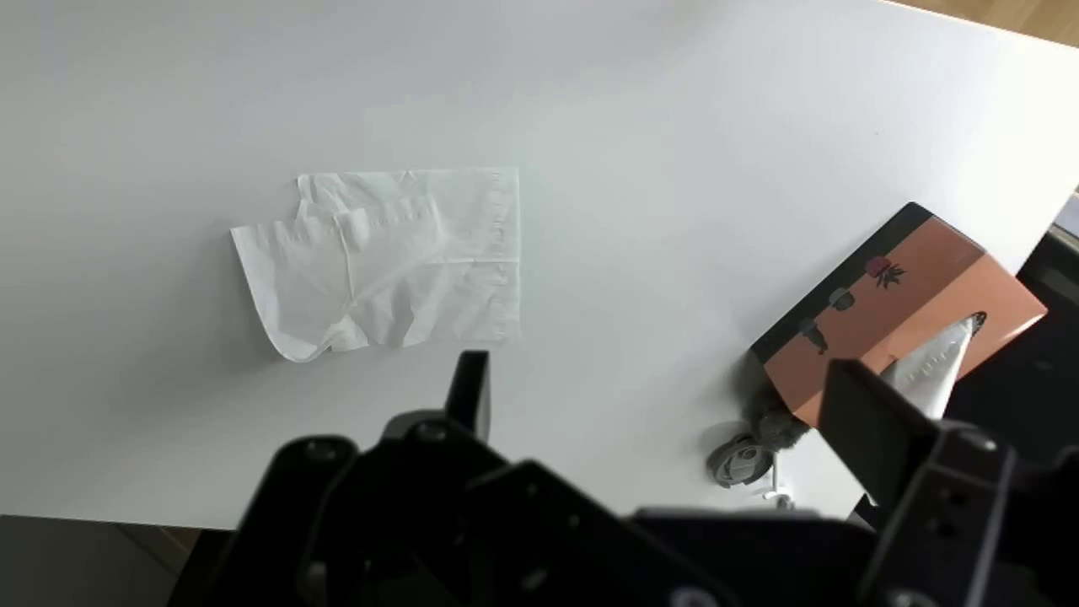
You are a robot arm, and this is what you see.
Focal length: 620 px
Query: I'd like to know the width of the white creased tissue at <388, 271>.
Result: 282 mm
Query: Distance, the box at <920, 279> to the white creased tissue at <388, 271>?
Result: 539 mm
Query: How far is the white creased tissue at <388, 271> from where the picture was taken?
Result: 658 mm
